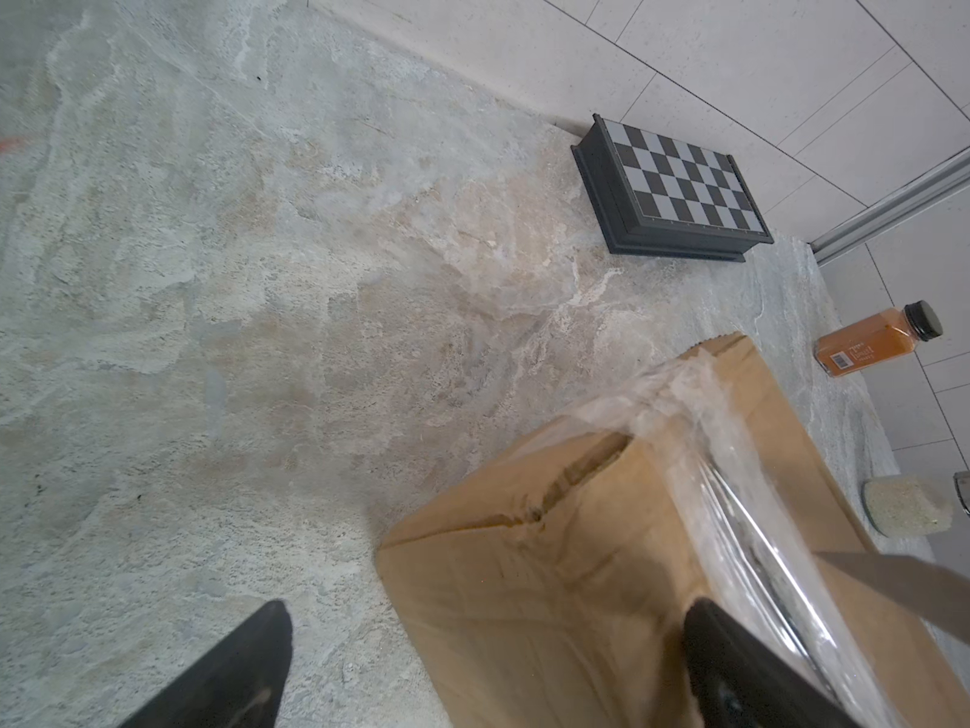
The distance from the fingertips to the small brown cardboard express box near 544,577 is 1.8 centimeters.
